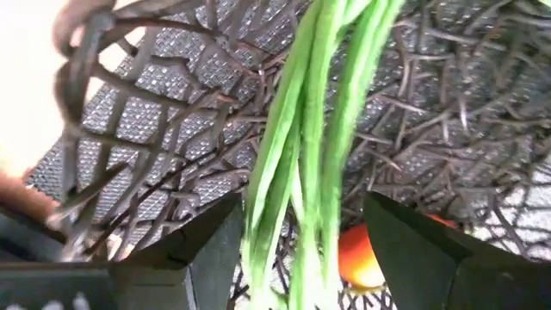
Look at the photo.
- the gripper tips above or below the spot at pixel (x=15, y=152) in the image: below
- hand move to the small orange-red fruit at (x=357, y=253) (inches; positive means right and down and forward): [+2, +3, +2]
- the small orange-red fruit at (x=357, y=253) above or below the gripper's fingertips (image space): below
